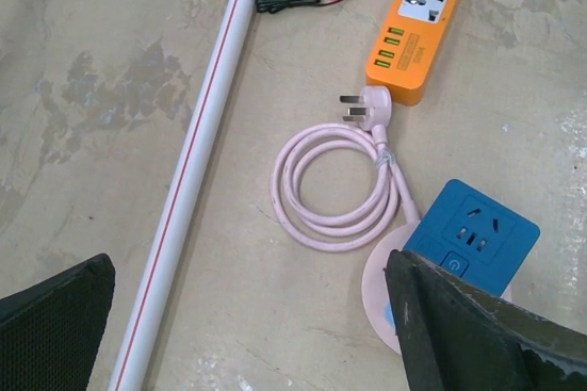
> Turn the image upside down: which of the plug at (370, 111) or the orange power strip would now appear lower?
the orange power strip
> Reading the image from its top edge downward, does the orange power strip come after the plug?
no
